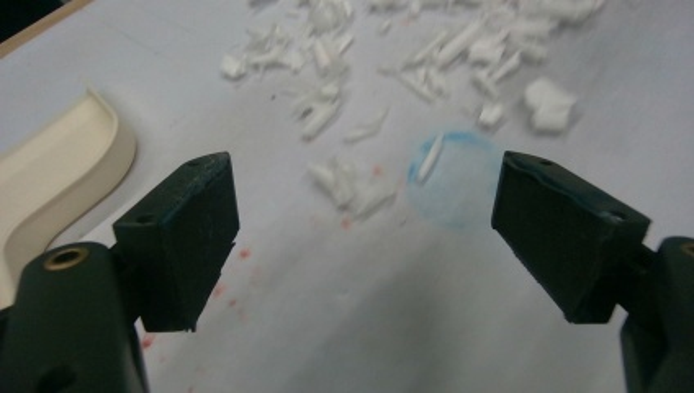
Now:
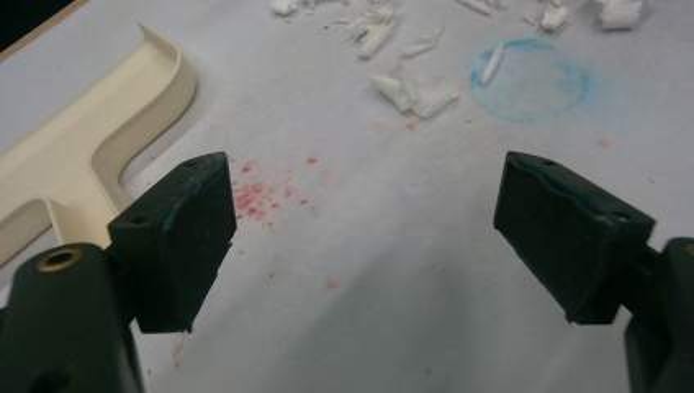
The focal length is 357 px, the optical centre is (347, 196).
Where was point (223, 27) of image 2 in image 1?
[171, 84]
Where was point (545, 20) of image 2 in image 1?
[483, 115]
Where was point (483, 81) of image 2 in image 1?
[420, 177]
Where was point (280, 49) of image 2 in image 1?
[225, 118]
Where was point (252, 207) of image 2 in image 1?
hidden
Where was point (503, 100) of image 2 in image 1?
[437, 201]
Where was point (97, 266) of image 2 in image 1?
on the gripper
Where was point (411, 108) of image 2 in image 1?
[347, 203]
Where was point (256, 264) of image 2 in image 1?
[175, 375]
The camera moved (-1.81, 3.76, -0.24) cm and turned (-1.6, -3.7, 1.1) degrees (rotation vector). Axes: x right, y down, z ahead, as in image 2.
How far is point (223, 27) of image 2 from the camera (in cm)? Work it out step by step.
Match in image 1: (171, 84)
Lens distortion: small
Without the rotation = (171, 84) rotated by (1.6, 3.7, -1.1) degrees = (195, 80)
Disparity in y = 80 - 27 = 53 px
Pixels from centre = 80 - 196 = -116 px
Depth = (focal length · move down - pixels from centre · move ahead) / disparity = (357 · 3.76 - (-116) · (-0.24)) / 53 = (1342.32 - 27.84) / 53 = 1314.48 / 53 = 24.8 cm
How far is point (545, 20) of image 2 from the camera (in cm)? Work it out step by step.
Match in image 1: (483, 115)
Lens distortion: small
Without the rotation = (483, 115) rotated by (1.6, 3.7, -1.1) degrees = (509, 99)
Disparity in y = 99 - 20 = 79 px
Pixels from centre = 99 - 196 = -97 px
Depth = (focal length · move down - pixels from centre · move ahead) / disparity = (357 · 3.76 - (-97) · (-0.24)) / 79 = (1342.32 - 23.28) / 79 = 1319.04 / 79 = 16.7 cm
